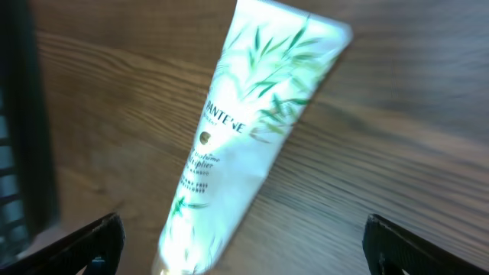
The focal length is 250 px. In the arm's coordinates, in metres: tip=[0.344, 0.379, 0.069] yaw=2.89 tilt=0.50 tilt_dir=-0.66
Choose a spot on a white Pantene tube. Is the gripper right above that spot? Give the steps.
White Pantene tube: pixel (286, 43)
Where the gripper would land: (297, 164)
Gap right in the image ≈ -0.003 m
Gap up in the image ≈ 0.073 m
Image right, in the arm's axes = (cos(yaw), sin(yaw)) = (cos(2.89), sin(2.89)) = (-0.969, 0.249)
Image up, in the arm's axes = (-sin(yaw), cos(yaw)) = (-0.249, -0.969)
Move = gap right × image right + gap up × image up = -0.003 × (-0.969, 0.249) + 0.073 × (-0.249, -0.969) = (-0.015, -0.071) m
Goal = tip + move = (0.344, 0.379) + (-0.015, -0.071) = (0.329, 0.308) m
Length of the move = √((-0.015)² + (-0.071)²) = 0.073 m
Lined up (within 0.02 m)? 0.073 ≥ 0.02, so no
